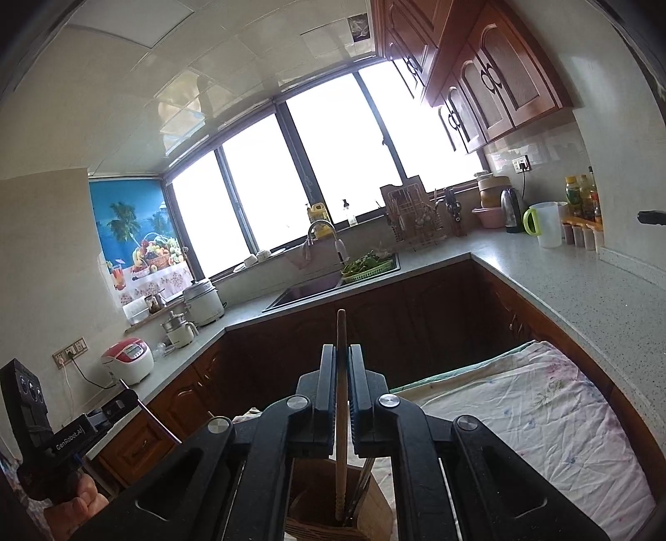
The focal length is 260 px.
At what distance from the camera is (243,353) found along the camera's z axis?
1.47m

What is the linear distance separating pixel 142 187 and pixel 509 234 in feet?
9.11

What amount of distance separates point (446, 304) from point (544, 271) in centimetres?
59.2

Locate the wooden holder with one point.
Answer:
(375, 516)

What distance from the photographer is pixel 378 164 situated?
5.659ft

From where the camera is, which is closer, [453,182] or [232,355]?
[232,355]

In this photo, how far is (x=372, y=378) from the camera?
0.09 metres

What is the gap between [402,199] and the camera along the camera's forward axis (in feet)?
4.67

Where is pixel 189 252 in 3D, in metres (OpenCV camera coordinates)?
(-1.424, -0.309, 2.137)

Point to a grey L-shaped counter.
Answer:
[562, 283]

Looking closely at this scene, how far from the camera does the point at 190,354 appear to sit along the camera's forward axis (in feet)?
3.82

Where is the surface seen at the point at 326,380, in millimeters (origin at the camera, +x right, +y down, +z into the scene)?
(-5, 36, 91)

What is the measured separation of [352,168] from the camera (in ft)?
5.79

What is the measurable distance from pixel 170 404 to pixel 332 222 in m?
1.52

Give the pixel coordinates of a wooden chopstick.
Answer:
[341,416]

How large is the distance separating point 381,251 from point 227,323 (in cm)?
105.6

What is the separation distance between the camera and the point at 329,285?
163.7 centimetres

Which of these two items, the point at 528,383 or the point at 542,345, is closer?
the point at 528,383

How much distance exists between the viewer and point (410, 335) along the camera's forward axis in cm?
124.7

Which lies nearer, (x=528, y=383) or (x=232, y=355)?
(x=528, y=383)
